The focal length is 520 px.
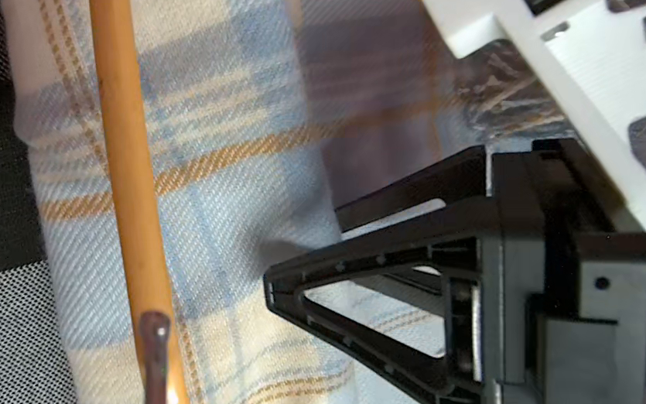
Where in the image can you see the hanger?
(117, 91)

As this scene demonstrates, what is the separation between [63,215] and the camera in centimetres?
17.5

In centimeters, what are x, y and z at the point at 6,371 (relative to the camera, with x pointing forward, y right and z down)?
(19.9, -13.5, 7.0)

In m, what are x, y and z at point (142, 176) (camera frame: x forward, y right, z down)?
(0.119, -0.043, -0.006)

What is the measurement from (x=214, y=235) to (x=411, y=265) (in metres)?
0.069

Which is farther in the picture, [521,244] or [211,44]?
[211,44]

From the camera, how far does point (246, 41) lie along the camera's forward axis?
0.651 ft

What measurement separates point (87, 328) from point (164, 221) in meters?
0.050

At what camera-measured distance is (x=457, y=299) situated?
173 mm

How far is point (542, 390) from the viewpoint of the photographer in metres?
0.158

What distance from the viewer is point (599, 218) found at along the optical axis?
172mm

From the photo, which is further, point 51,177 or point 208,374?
point 208,374

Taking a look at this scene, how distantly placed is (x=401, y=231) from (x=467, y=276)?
0.022 meters

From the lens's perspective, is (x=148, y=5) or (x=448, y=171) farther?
(x=448, y=171)

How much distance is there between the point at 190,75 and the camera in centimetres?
19.0

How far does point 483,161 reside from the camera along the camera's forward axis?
0.712 feet

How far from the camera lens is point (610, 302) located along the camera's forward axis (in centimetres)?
14.8
